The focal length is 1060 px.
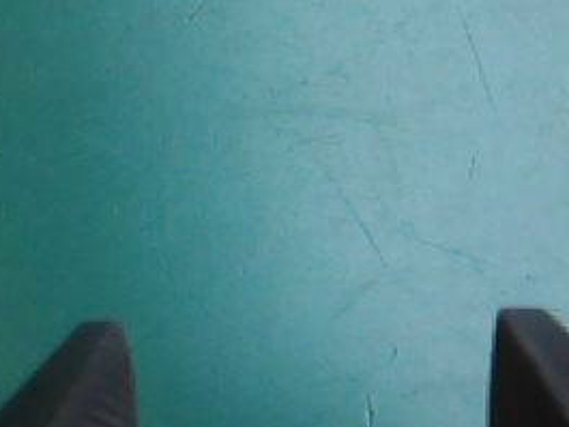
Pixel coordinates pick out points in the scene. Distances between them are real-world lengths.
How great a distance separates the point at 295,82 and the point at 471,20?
53 millimetres

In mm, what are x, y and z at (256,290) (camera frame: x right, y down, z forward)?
(-7, 20, 281)

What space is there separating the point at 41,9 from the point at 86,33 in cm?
1.5

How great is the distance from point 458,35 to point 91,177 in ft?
0.36

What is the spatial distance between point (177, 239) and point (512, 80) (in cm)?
10.2

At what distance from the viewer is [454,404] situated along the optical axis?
0.27 meters

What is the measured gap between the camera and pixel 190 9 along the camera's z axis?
0.976ft

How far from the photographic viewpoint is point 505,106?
11.39 inches

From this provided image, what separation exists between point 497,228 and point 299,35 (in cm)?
7.6

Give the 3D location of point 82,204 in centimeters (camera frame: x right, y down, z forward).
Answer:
(-5.4, -0.2, 28.7)

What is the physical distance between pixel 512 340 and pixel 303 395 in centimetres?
17.1

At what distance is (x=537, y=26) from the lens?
294 millimetres

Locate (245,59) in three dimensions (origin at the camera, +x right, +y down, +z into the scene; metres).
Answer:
(-0.011, -0.043, 0.294)

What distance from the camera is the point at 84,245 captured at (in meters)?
0.28

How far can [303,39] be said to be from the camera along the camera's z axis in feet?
0.97

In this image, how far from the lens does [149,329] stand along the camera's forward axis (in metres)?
0.28

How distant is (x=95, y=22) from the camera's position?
0.976 ft

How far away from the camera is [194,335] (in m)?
0.28
